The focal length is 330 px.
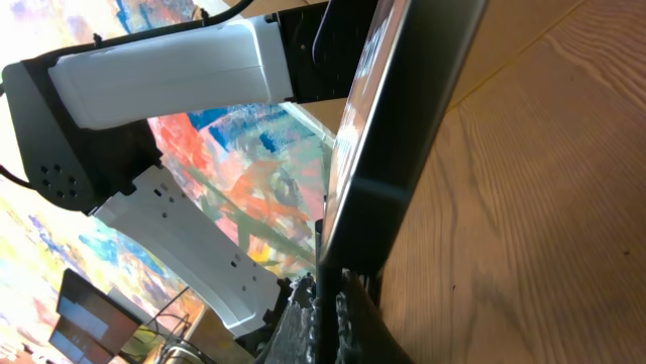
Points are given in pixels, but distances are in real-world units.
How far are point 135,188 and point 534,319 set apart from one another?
377 mm

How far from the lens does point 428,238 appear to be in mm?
495

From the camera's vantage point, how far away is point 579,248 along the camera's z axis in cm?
29.6

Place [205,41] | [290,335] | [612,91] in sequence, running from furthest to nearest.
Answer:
1. [612,91]
2. [205,41]
3. [290,335]

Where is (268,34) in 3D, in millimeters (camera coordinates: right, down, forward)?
(-31, -87, 196)

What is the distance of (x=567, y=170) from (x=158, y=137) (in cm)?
102.3

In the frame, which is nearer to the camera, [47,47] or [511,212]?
[511,212]

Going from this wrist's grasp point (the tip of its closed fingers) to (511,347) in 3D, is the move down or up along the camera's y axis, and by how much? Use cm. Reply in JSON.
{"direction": "down", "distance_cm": 11.4}

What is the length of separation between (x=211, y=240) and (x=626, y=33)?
23.20 inches

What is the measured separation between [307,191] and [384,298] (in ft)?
1.796

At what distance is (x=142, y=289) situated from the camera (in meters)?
1.532

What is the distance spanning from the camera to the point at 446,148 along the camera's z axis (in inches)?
25.04

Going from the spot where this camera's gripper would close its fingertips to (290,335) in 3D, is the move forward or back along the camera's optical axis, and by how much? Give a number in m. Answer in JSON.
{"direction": "back", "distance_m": 0.032}

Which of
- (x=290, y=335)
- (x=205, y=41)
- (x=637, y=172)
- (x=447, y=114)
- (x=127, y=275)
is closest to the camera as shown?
(x=290, y=335)

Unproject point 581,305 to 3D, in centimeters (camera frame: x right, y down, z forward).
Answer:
(21.4, 10.2, 26.4)

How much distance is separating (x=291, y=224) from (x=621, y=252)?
0.892 metres

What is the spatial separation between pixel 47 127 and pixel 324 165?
0.726 m

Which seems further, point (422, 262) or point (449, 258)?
point (422, 262)

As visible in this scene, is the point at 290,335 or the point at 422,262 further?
the point at 422,262

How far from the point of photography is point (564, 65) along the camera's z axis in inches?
19.63

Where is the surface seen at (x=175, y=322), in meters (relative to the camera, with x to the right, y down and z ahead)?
(-0.689, 0.673, 1.547)

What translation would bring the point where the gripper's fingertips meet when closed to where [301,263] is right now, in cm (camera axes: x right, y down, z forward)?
(-6.7, 26.1, 107.6)

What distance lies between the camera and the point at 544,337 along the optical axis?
27.2 centimetres

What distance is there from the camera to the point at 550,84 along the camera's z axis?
49.7cm

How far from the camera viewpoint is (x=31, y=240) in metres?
1.555

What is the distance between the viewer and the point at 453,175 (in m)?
0.552

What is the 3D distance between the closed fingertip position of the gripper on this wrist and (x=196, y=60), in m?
0.185
